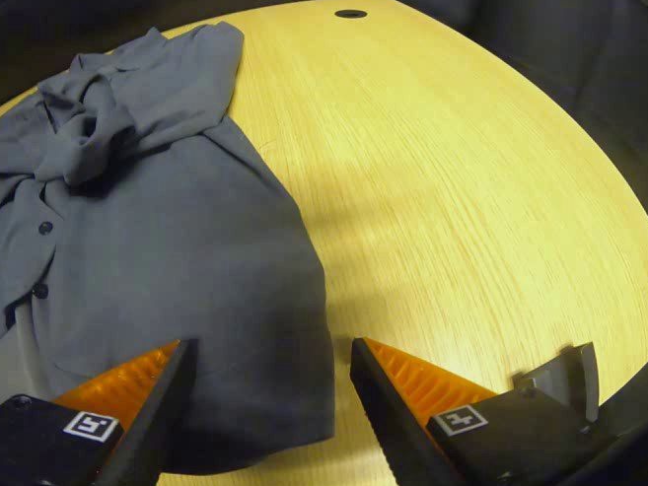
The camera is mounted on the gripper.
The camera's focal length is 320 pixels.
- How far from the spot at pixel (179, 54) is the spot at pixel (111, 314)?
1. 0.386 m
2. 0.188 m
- 1
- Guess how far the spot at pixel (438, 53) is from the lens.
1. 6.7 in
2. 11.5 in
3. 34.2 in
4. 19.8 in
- 2
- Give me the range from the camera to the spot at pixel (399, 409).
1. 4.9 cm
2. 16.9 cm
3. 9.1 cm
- 3
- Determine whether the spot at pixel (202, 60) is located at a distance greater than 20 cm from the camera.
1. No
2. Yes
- 2
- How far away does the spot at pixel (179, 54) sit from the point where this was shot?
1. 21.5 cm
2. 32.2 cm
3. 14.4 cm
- 2
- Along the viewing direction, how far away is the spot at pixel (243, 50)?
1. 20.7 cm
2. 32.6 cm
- 2
